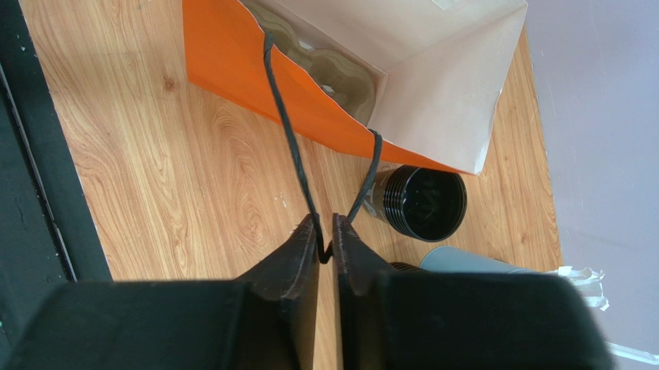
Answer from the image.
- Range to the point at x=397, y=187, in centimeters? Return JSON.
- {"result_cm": 37.3}
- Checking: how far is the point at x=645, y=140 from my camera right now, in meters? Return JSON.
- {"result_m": 0.468}
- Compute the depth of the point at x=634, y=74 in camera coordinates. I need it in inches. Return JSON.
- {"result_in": 18.1}
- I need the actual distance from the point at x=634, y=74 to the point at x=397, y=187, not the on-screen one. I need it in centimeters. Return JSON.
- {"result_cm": 39.4}
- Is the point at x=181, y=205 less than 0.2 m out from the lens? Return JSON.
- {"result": false}
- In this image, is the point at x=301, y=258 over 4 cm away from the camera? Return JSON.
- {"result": true}
